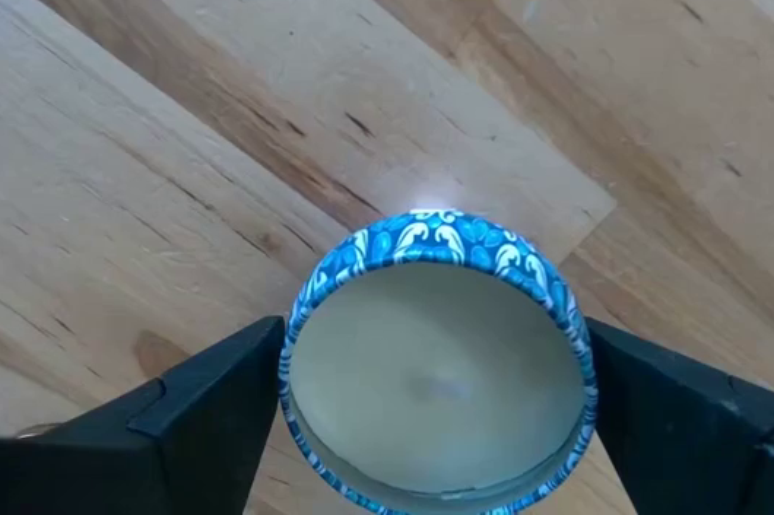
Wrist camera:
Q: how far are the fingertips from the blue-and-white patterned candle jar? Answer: The gap is 0.017 meters.
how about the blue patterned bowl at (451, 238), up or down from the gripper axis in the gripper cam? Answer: Camera frame says up.
